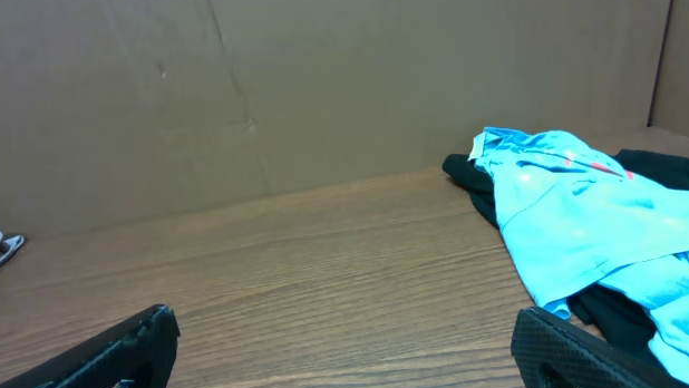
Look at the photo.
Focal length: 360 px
1. Need depth of the spot at pixel (x=9, y=235) from the camera. No need to be exact. Spell it out.
sixty-five centimetres
2. What is the range offset of the spot at pixel (x=318, y=243) behind the spot at pixel (x=565, y=378)? No need to be exact. Spell it out.
forty centimetres
3. Using depth, how far is the spot at pixel (x=507, y=89) from the spot at pixel (x=9, y=235)? No need to be exact. Spell it out.
ninety-one centimetres
4. I need to know: is the spot at pixel (x=401, y=358) nearer the camera than the spot at pixel (x=507, y=89) is? Answer yes or no.
yes
5. 10 centimetres: is the spot at pixel (x=585, y=367) farther than that from the camera? Answer yes or no.
no
6. Tell me the distance between the camera and the spot at pixel (x=486, y=178). No need to be exact. Spell it out.
fifty centimetres
